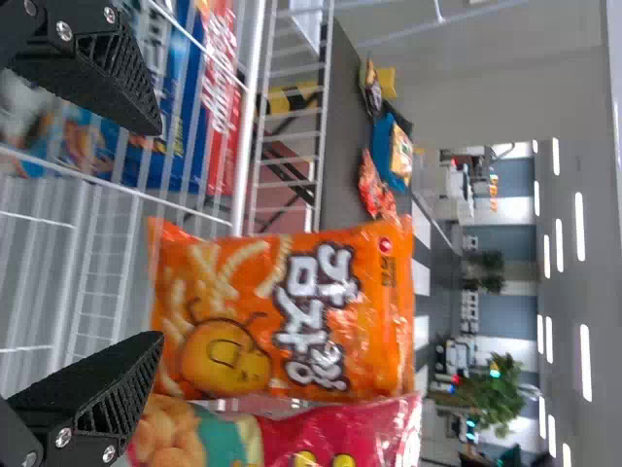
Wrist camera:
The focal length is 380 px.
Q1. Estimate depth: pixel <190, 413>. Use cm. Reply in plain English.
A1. The camera sees pixel <190, 413> at a depth of 28.2 centimeters.

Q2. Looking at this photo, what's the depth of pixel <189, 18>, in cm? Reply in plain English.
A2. Pixel <189, 18> appears at a camera distance of 39.1 centimeters.

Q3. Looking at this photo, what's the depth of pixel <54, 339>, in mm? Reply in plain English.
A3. Pixel <54, 339> has a depth from the camera of 507 millimeters.

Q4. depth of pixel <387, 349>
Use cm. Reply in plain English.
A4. The camera sees pixel <387, 349> at a depth of 29.6 centimeters.

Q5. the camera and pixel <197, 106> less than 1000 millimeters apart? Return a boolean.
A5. true

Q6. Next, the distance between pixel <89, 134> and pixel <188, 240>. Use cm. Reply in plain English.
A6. The 3D distance between pixel <89, 134> and pixel <188, 240> comes to 15.9 centimeters.

